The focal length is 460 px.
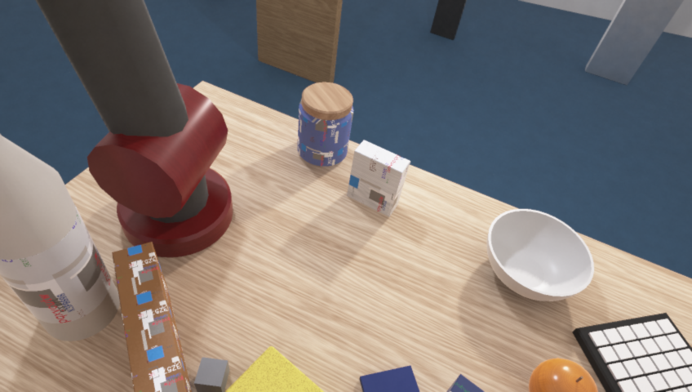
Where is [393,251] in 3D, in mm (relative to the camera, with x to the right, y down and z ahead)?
(62, 72, 599)

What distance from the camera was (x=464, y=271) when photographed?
1.934 feet

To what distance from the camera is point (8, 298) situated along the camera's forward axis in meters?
0.498

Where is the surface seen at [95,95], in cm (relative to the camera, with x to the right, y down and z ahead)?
(-23.0, -9.3, 42.1)

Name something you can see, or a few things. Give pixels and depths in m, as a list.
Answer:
- box (377,177): 0.599 m
- jar (325,123): 0.623 m
- bowl (538,256): 0.613 m
- cube (211,375): 0.443 m

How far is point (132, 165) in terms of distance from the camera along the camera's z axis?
45.3 cm

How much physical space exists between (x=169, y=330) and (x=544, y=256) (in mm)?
470

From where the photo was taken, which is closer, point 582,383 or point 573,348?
point 582,383

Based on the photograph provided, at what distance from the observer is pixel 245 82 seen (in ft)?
7.449

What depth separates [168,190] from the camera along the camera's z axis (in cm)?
46.8

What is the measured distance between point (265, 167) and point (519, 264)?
1.239 feet

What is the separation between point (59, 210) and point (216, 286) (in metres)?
0.207

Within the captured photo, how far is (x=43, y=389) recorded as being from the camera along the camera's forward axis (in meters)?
0.442

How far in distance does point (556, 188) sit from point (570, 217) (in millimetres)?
166

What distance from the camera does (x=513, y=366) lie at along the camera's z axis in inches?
20.12

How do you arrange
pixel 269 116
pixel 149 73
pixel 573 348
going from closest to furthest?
pixel 149 73 → pixel 573 348 → pixel 269 116

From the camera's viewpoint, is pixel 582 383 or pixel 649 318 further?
pixel 649 318

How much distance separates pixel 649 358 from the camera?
0.518 m
